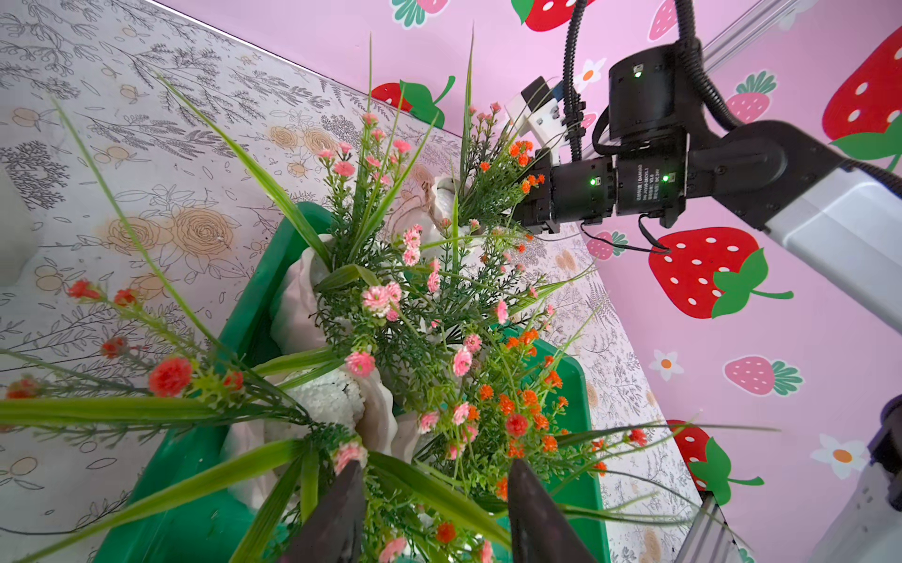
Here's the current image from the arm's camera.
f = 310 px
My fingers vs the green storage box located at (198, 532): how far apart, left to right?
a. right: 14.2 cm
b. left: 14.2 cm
b. left: 14.2 cm
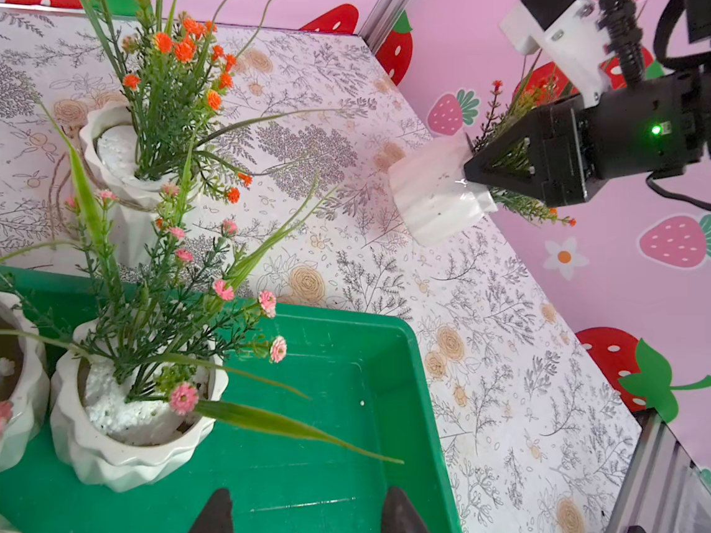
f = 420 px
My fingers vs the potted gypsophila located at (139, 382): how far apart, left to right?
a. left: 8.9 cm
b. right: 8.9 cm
a. left: 8.9 cm
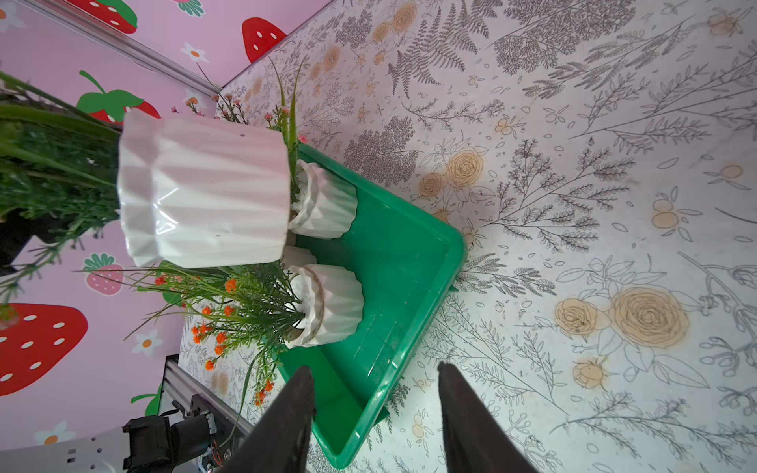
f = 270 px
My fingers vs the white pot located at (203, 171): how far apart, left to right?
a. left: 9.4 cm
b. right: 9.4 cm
a. left: 9.4 cm
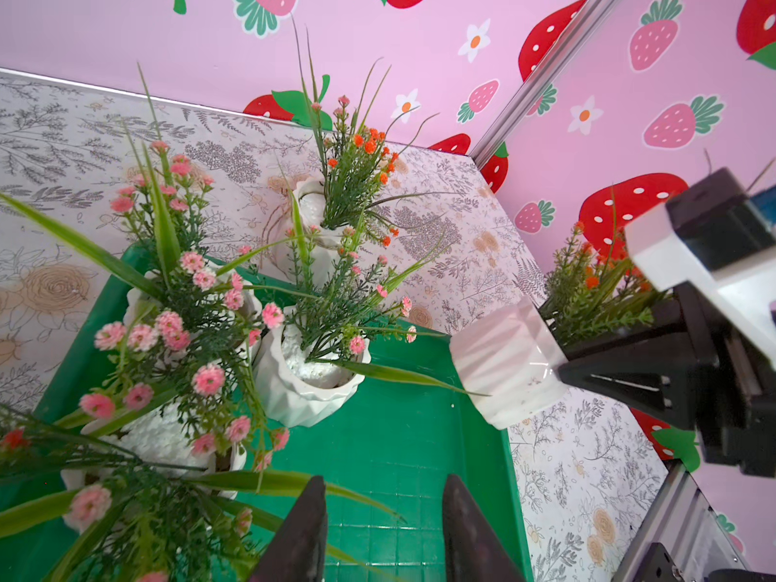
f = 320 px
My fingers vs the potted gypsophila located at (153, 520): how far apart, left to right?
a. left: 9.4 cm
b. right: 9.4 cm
a. left: 9.4 cm
